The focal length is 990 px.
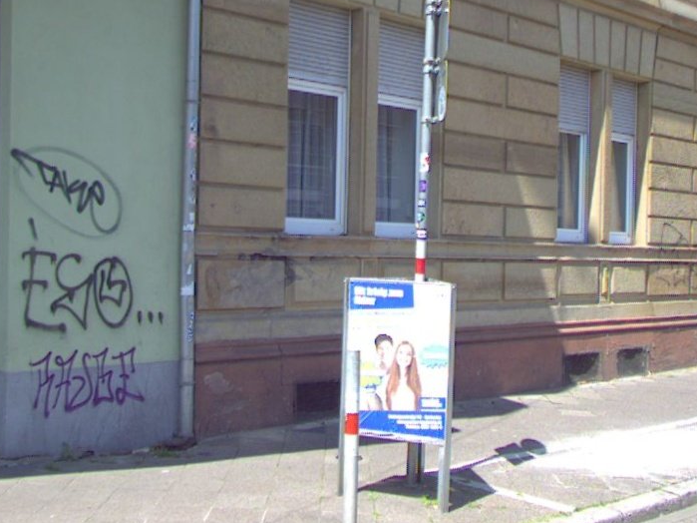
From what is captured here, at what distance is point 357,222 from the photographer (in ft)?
28.0

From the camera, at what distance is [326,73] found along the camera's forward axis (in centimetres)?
840

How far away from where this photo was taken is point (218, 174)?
7357 millimetres

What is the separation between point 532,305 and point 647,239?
8.26 feet

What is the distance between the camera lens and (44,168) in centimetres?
633

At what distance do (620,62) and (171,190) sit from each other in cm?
636

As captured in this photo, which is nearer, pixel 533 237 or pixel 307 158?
pixel 307 158

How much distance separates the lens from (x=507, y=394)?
969 centimetres

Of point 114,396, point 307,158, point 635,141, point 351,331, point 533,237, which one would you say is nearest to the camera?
point 351,331

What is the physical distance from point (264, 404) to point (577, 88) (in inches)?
220

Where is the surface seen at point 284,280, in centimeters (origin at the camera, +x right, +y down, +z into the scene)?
(-51, 15, 786)

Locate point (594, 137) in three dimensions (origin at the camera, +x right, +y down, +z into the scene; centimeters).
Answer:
(275, -134, 1133)

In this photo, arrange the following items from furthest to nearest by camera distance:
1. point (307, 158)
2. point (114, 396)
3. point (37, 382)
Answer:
point (307, 158) > point (114, 396) > point (37, 382)

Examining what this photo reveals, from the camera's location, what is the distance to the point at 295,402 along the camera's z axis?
7.88m

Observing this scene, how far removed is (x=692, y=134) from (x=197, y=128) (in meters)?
7.65

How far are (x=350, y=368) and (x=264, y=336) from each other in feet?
6.31

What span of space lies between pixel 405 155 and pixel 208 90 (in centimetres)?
284

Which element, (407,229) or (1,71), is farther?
(407,229)

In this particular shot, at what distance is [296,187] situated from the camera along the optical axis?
8868 millimetres

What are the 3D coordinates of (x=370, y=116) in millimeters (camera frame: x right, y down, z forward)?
(183, -1197, 8514)

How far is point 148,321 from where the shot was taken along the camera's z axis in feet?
22.8

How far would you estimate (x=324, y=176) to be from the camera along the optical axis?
9.00 m

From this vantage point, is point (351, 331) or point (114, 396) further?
point (114, 396)
